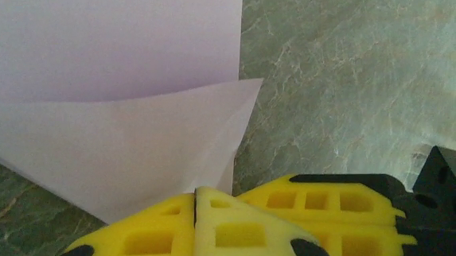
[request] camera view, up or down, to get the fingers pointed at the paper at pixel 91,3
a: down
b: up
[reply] b
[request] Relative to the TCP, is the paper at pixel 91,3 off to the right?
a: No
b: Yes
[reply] a
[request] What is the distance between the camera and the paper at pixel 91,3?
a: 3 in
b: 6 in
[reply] a
